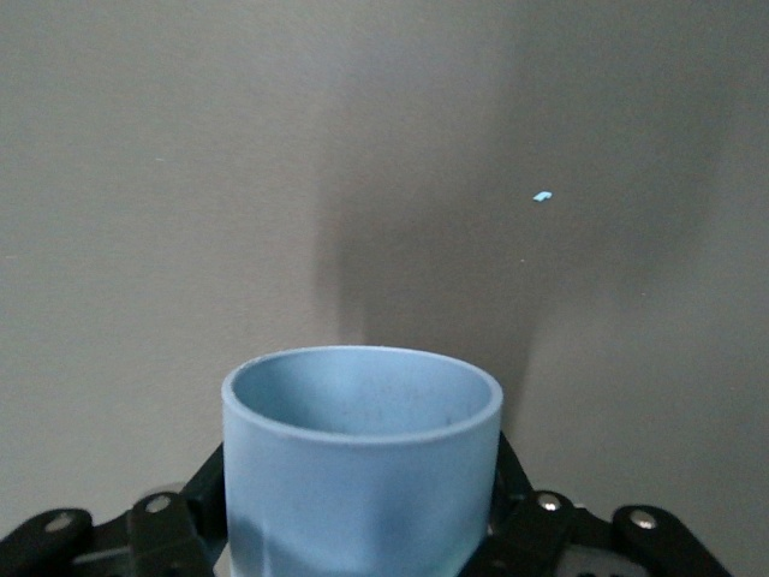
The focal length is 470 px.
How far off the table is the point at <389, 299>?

About 0.0 cm.

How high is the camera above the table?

About 20.1 cm.

